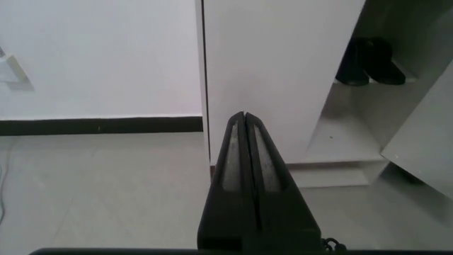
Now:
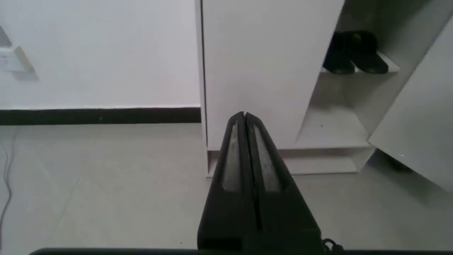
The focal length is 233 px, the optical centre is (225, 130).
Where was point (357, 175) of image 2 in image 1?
[369, 188]
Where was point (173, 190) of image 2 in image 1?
[174, 206]
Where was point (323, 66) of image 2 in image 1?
[337, 74]
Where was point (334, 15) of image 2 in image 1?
[350, 25]
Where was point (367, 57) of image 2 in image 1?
[383, 66]
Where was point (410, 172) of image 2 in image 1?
[424, 185]
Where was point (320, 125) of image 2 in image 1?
[330, 137]
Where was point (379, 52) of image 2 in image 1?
[394, 60]
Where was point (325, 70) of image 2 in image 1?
[337, 81]
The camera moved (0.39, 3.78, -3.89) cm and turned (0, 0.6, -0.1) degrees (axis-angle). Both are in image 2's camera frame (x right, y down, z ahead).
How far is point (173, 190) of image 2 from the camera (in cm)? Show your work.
Match in image 1: (174, 206)
Lens distortion: small
Without the rotation = (174, 206) rotated by (0, -0.6, 0.1) degrees = (171, 206)
Parallax in y = 206 - 190 = 16 px
Pixels from centre = 206 - 130 = 76 px
Depth = (focal length * move down - pixels from centre * move ahead) / parallax = (233 * 3.78 - 76 * (-3.89)) / 16 = (880.74 - (-295.64)) / 16 = 1176.38 / 16 = 73.5 cm
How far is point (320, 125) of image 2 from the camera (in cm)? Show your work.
Match in image 1: (330, 137)
Lens distortion: small
Without the rotation = (330, 137) rotated by (0, -0.6, 0.1) degrees = (327, 137)
Parallax in y = 137 - 125 = 12 px
Pixels from centre = 137 - 130 = 7 px
Depth = (focal length * move down - pixels from centre * move ahead) / parallax = (233 * 3.78 - 7 * (-3.89)) / 12 = (880.74 - (-27.23)) / 12 = 907.97 / 12 = 75.7 cm
